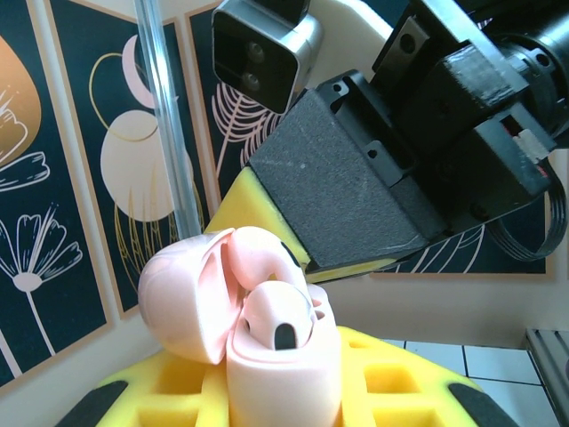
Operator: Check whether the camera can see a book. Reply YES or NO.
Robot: NO
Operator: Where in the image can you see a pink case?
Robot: x=283, y=380
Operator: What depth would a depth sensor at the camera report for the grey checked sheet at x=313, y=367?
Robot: No grey checked sheet visible
